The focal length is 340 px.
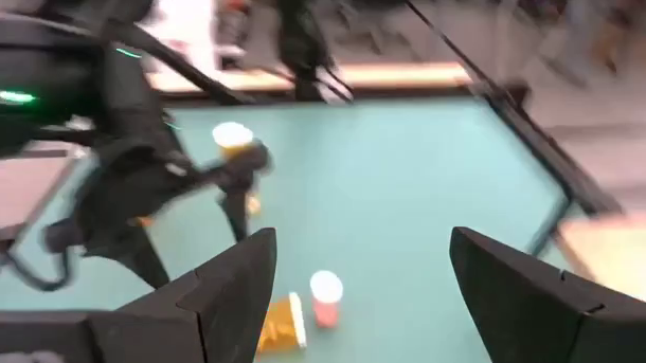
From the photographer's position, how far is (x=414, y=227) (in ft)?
1.433

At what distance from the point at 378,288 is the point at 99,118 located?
30.1 centimetres

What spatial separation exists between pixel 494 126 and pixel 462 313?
15.37 inches

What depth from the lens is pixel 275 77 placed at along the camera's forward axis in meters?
0.719

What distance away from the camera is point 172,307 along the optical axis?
59 mm

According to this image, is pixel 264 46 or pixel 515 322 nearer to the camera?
pixel 515 322

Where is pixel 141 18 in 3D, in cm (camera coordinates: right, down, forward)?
(-12.8, -11.5, 24.1)

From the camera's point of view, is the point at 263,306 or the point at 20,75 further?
the point at 20,75

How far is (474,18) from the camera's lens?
375.3 cm

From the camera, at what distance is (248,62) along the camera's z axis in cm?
271.5

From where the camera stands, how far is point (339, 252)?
0.407m

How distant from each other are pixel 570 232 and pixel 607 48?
3.623 metres

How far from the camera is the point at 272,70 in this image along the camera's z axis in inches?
29.62

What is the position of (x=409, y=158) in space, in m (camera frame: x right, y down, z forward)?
(0.137, -0.037, 0.540)

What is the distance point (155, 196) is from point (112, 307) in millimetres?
212

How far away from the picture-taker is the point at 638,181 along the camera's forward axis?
1815 millimetres

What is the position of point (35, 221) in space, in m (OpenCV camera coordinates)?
(-0.361, 0.051, 0.433)

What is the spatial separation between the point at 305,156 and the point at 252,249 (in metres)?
0.455

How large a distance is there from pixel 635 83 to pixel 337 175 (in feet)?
11.143

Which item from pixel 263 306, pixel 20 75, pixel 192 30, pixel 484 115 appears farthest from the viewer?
pixel 192 30

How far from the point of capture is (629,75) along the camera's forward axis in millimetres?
2768

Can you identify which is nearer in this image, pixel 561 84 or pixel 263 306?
pixel 263 306

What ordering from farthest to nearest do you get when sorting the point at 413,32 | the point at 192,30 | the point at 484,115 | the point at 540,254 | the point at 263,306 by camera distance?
the point at 413,32 > the point at 192,30 > the point at 484,115 > the point at 540,254 > the point at 263,306
